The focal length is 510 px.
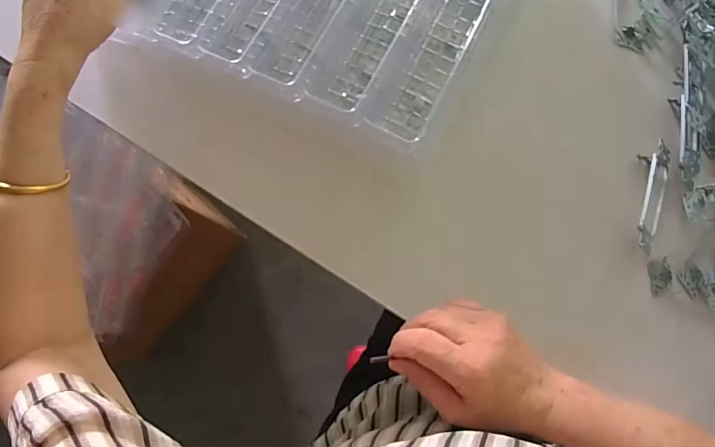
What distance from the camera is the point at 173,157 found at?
1.560 ft

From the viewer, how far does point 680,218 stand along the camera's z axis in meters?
0.421

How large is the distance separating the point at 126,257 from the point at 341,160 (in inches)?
13.32

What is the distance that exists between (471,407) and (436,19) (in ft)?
1.027

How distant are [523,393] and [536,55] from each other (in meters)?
0.304

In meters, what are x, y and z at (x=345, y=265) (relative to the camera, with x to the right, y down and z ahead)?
(-0.010, 0.037, 0.447)

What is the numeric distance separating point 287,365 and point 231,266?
274mm

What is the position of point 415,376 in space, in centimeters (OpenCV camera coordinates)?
(4.6, 11.5, 37.1)

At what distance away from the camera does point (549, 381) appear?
0.366m

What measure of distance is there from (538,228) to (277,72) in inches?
10.35

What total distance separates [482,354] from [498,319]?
0.041m

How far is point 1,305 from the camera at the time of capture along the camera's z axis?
0.273 metres

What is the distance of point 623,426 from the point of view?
13.53 inches

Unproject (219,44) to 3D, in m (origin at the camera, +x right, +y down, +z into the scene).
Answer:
(-0.118, -0.159, 0.416)

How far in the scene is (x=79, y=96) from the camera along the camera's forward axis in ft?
1.613

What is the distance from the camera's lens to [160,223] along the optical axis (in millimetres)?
692

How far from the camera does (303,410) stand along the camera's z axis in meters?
1.134

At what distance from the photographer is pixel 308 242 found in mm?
453
